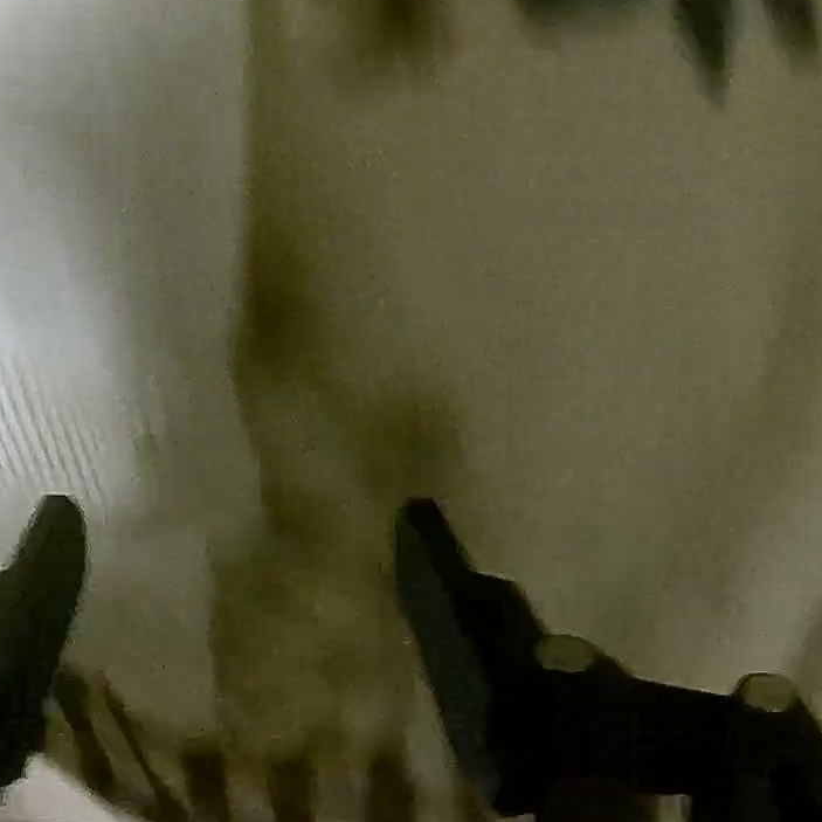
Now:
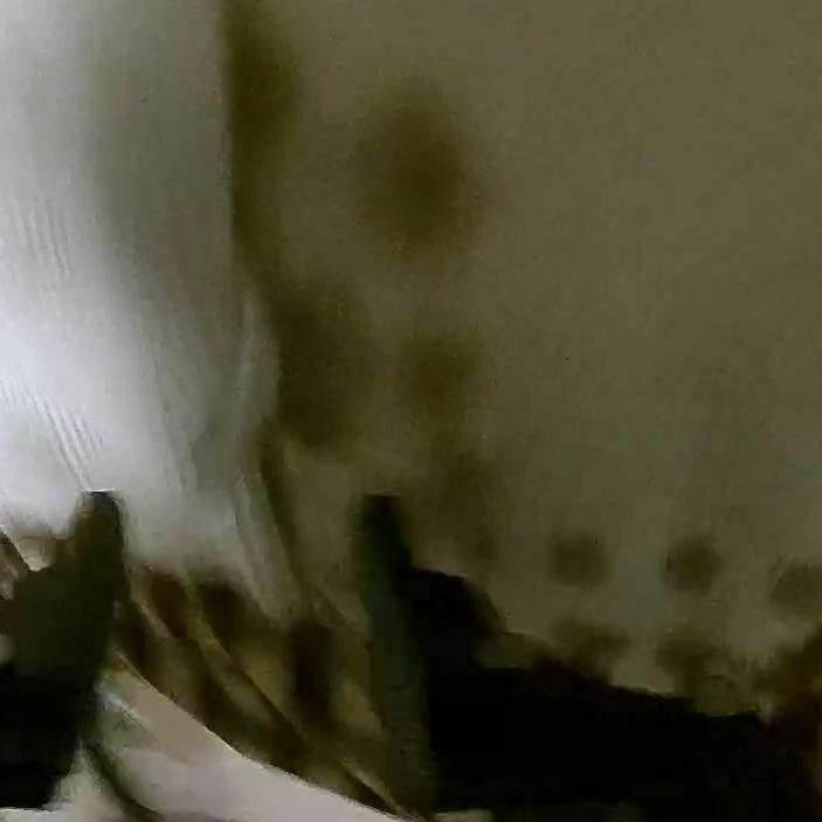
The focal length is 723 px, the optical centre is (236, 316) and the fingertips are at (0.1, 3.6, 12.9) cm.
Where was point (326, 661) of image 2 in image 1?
[224, 761]
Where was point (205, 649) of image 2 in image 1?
[98, 730]
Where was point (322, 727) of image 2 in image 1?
[212, 808]
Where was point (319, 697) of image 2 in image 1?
[217, 784]
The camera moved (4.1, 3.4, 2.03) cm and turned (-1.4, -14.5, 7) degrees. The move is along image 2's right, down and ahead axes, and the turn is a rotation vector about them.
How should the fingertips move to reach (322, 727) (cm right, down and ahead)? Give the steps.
Match in image 1: (212, 808)
Lens distortion: large, but it has little effect on this depth
Without the rotation = (212, 808) rotated by (1.4, 14.5, -7) degrees = (457, 787)
Shift in x = 457 − 322 = 135 px
Pixels from centre = 457 − 236 = 221 px
Depth = (focal length × move right − pixels from centre × move ahead) / shift = (723 × 4.1 − 221 × 2.03) / 135 = (2964.3 − 448.63) / 135 = 2515.67 / 135 = 18.6 cm
Right of the camera ≈ 2.5 cm
Down from the camera ≈ 12.1 cm
From the fingertips = (right, down, depth) − fingertips = (2.5, 12.1, 18.6) − (0.1, 3.6, 12.9) = (2.4, 8.5, 5.7) cm
Would closing now pinch that exact spot? no
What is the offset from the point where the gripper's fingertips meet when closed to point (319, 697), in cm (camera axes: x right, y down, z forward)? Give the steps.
Match in image 1: (217, 784)
Lens distortion: large, but it has little effect on this depth
Without the rotation = (217, 784) rotated by (1.4, 14.5, -7) degrees = (460, 763)
Shift in x = 460 − 319 = 141 px
Pixels from centre = 460 − 236 = 224 px
Depth = (focal length × move right − pixels from centre × move ahead) / shift = (723 × 4.1 − 224 × 2.03) / 141 = (2964.3 − 454.72) / 141 = 2509.58 / 141 = 17.8 cm
Right of the camera ≈ 2.3 cm
Down from the camera ≈ 10.5 cm
From the fingertips = (right, down, depth) − fingertips = (2.3, 10.5, 17.8) − (0.1, 3.6, 12.9) = (2.2, 6.9, 4.9) cm
Would closing now pinch that exact spot? no
